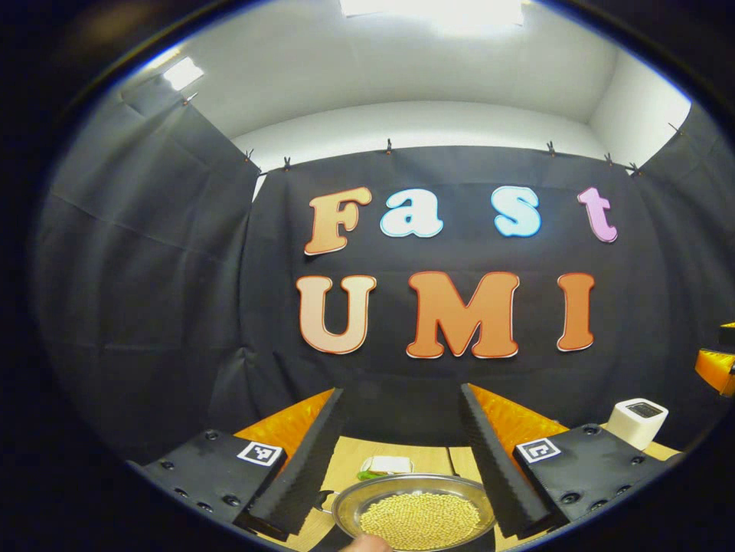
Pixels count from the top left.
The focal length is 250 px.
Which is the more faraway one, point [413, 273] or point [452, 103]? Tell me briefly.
I think point [452, 103].

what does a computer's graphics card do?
it handles the work of drawing images and video for the screen.

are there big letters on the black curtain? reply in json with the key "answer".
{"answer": "yes"}

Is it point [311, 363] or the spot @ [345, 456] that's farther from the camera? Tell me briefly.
That would be point [311, 363].

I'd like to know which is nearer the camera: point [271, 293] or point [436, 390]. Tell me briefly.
That's point [436, 390].

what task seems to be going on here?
it looks like a gripper is being used to handle a metal pan full of small yellowish grains or beans.

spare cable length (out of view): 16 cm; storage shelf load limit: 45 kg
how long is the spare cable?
16 cm

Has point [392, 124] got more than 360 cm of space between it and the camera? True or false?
false

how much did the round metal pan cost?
i can't tell its price from a photo.

